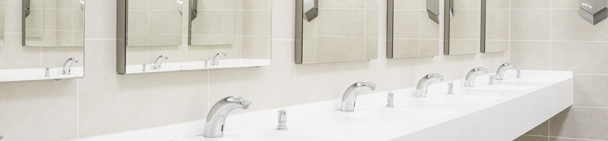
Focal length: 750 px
how far between the chrome faucet at (x=222, y=114) and the sink bowl at (x=398, y=115)
Answer in meters. Digits only.

0.81

How far should the jaws open to grab the chrome faucet at (x=222, y=114), in meters? Digits only.

0.04

Estimate the camera's range to the chrome faucet at (x=222, y=114). Answer in meters. Digits only.

1.95

The sink bowl at (x=398, y=115) is how far from the camera, in meters? Digits only.

2.56

